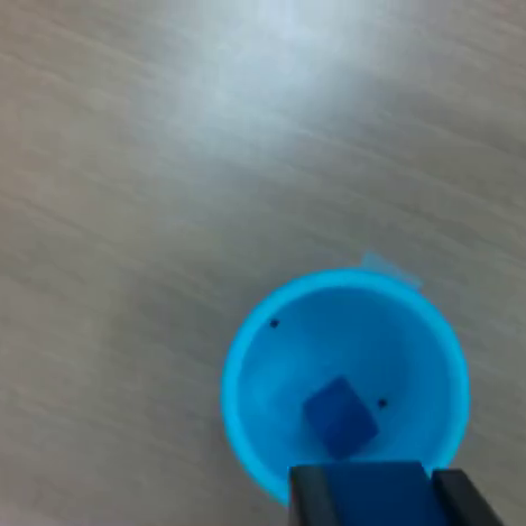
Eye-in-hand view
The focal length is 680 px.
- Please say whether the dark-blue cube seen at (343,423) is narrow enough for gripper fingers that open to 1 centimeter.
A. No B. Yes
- A. No
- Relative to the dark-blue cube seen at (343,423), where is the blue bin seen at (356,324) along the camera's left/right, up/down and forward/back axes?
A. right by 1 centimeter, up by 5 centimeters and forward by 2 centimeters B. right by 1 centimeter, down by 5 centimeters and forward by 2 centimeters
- A. right by 1 centimeter, up by 5 centimeters and forward by 2 centimeters
